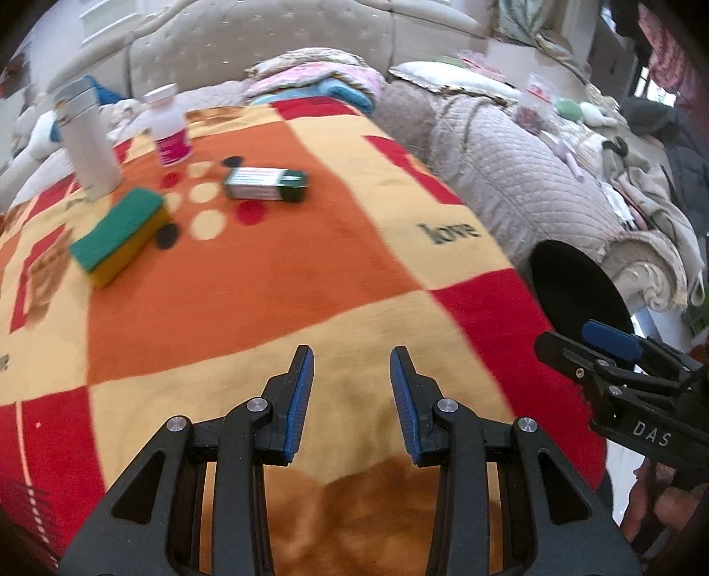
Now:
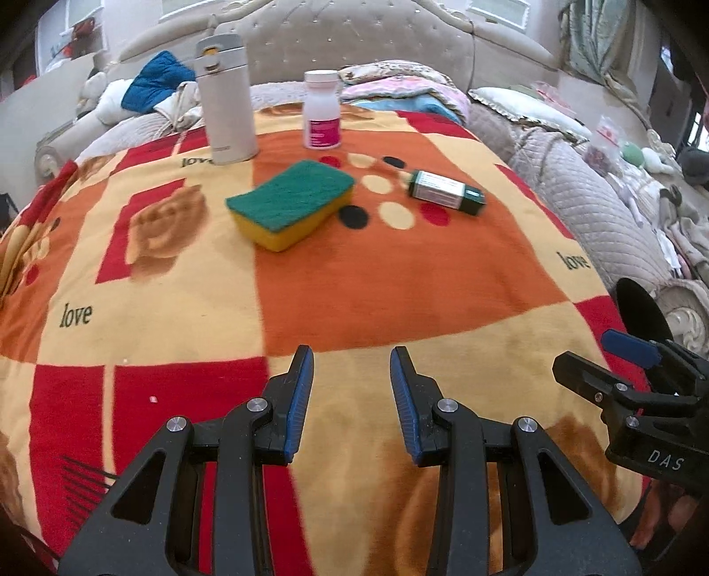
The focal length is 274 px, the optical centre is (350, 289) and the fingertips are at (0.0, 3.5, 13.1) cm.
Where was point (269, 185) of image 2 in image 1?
[102, 223]
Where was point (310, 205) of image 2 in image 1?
[118, 238]
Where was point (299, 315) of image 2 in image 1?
[109, 345]
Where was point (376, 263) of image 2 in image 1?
[172, 283]
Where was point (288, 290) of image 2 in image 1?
[105, 322]
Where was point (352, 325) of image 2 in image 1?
[141, 352]
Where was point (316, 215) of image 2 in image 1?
[125, 246]
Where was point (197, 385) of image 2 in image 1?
[57, 412]
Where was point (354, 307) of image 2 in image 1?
[145, 333]
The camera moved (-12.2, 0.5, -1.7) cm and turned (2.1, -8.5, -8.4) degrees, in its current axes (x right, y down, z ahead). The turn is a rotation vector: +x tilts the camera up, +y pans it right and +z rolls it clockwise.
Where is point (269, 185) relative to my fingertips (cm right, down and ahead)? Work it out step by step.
In image 1: (102, 223)
Lens distortion: too large to triangulate
Depth: about 21.7 cm
Right of the camera: about -7.0 cm
Down from the camera: about -9.0 cm
Offset = (right, down, depth) - fingertips = (-7.0, -9.0, 21.7) - (0.0, 3.5, 13.1) = (-7.0, -12.5, 8.6) cm
Would closing now pinch that exact spot? no
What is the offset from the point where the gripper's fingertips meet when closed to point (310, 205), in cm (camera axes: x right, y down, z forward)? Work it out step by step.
In image 1: (118, 238)
Lens distortion: too large to triangulate
Depth: about 20.3 cm
Right of the camera: about -3.1 cm
Down from the camera: about -6.5 cm
Offset = (right, down, depth) - fingertips = (-3.1, -6.5, 20.3) - (0.0, 3.5, 13.1) = (-3.1, -10.0, 7.2) cm
Would closing now pinch that exact spot? no
